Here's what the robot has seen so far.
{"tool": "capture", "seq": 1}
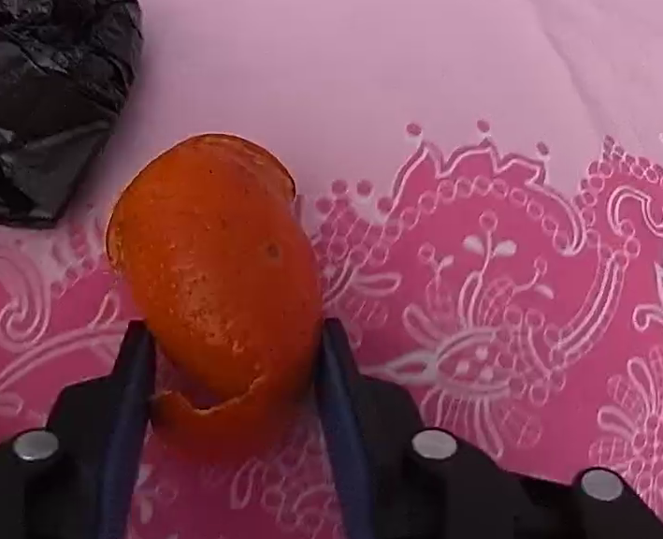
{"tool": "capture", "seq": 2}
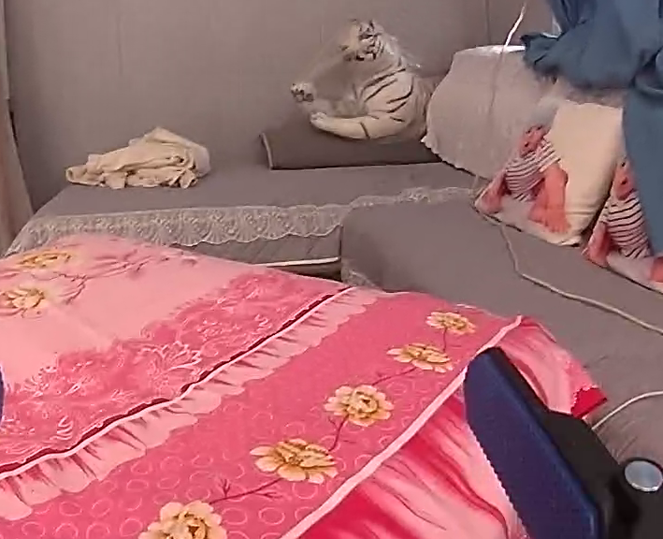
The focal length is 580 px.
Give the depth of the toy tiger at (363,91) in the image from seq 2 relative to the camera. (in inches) around 91.4 in
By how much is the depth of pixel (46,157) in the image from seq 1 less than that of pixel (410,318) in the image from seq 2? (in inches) 16.8 in
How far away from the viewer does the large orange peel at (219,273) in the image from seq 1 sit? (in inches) around 4.2 in
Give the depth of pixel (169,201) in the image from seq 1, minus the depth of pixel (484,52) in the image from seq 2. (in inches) -80.6 in
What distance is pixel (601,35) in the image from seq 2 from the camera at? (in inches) around 54.3 in
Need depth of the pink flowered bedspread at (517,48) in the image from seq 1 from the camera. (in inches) around 6.7 in
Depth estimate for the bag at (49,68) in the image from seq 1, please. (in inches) around 4.8 in
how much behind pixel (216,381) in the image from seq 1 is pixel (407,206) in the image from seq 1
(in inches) around 1.6 in
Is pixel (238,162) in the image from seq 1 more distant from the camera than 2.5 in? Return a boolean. true
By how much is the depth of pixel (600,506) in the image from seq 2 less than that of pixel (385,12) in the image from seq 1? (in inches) 3.8 in
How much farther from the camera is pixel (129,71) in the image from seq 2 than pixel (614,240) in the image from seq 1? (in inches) 83.1 in
